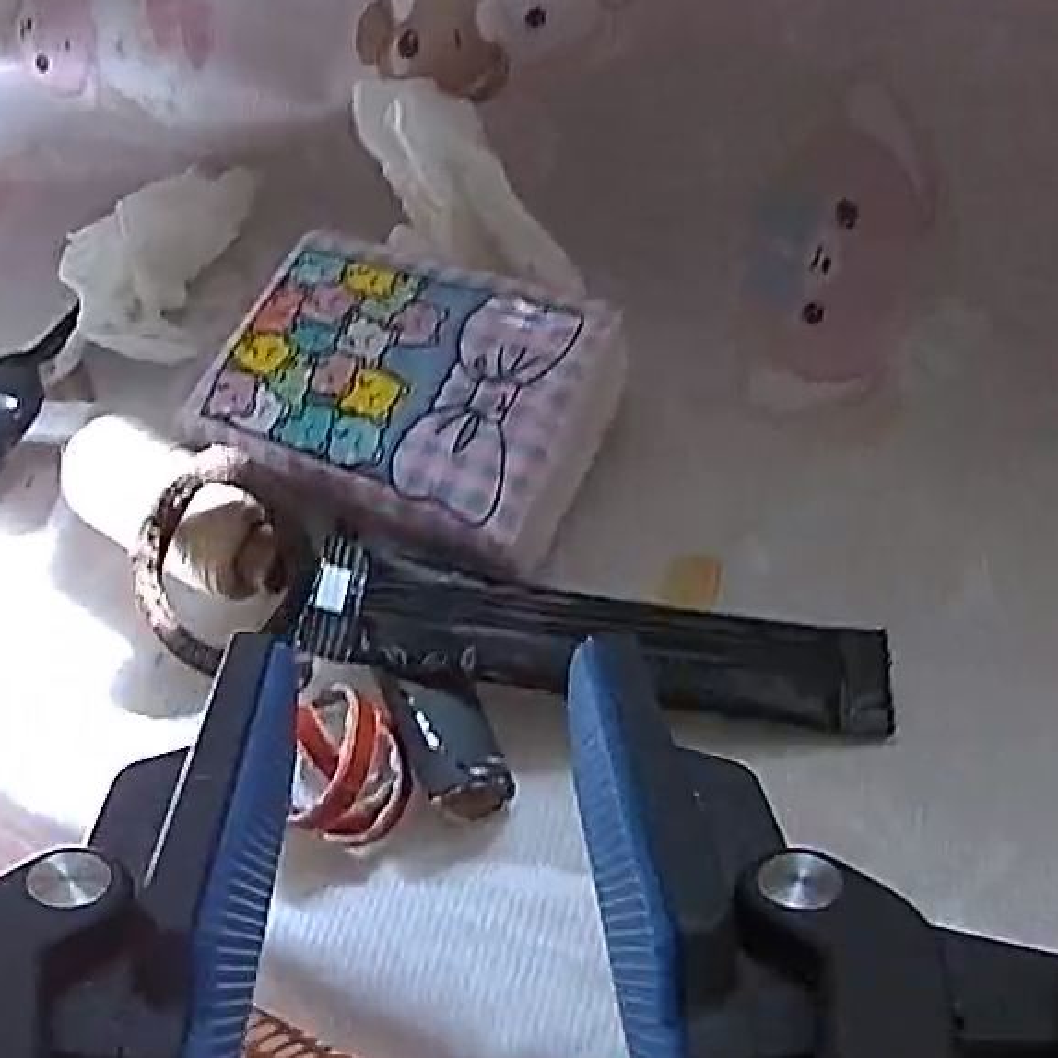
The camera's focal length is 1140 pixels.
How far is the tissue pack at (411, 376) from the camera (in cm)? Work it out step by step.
True size ~ 5.3 cm
Edges: (366, 521), (446, 264)
Size in the image = sqrt((446 - 366)**2 + (521 - 264)**2) = 269 px
Distance from the camera = focal length * true size / size in the image = 1140 * 5.3 / 269 = 22.5 cm
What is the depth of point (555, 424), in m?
0.198
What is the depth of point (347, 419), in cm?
20.7
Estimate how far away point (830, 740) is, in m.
0.178
